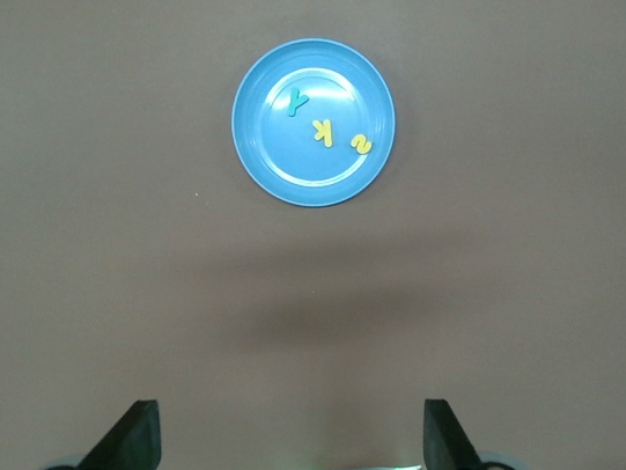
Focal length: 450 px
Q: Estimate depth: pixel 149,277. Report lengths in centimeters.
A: 61.4 cm.
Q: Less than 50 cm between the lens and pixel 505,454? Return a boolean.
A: False
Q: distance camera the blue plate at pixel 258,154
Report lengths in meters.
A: 0.565 m.
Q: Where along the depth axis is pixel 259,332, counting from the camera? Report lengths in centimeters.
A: 62.5 cm.
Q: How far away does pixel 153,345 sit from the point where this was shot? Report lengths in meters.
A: 0.634 m.
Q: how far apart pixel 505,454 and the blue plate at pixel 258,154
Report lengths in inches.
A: 22.1 in.
